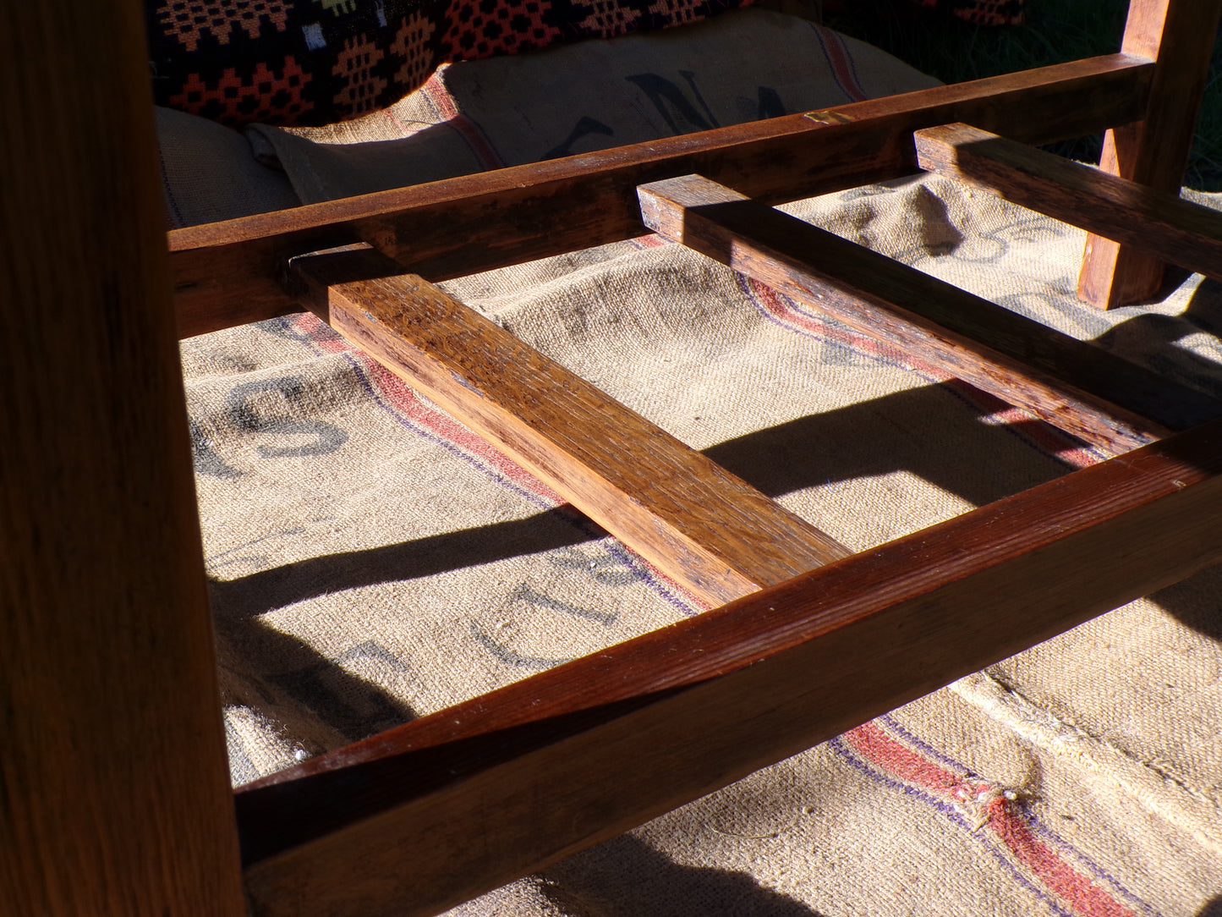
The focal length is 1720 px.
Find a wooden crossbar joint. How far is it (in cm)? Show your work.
Position in the image: (609, 186)
Edges: (176, 282), (1151, 68)
Span in the image = √((1151 - 176)² + (282 - 68)²) = 998 px
Real span ≈ 48.0 cm
Depth = focal length · real span / span in the image = 1720 · 48.0 / 998 = 82.7 cm
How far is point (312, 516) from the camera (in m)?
0.86
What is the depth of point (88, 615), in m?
0.46
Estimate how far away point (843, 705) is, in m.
0.57
